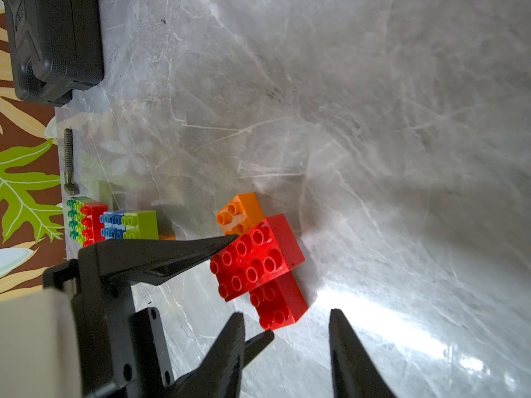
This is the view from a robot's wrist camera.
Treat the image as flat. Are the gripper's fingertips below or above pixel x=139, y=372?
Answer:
above
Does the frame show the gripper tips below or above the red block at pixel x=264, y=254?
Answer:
below
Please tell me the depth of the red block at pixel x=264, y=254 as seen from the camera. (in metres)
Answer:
about 0.138 metres
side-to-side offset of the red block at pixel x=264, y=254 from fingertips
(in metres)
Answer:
left: 0.010 metres
